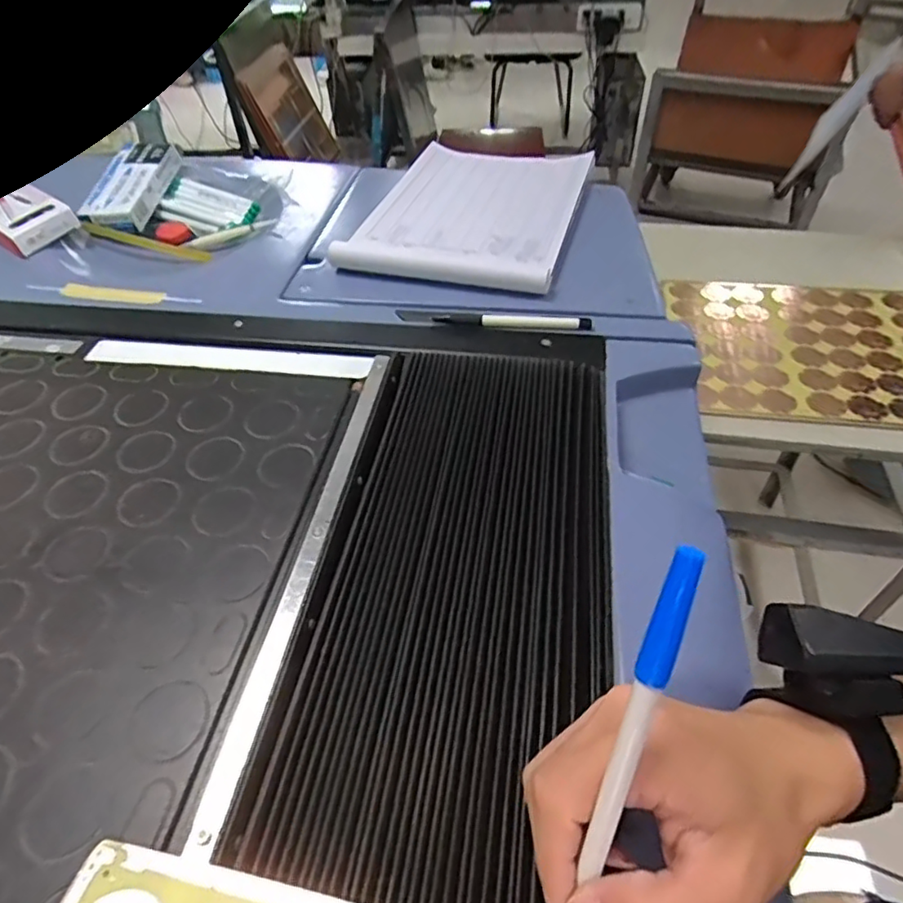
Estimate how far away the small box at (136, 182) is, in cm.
71.7
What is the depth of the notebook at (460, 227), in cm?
65.2
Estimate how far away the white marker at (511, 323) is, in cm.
51.5
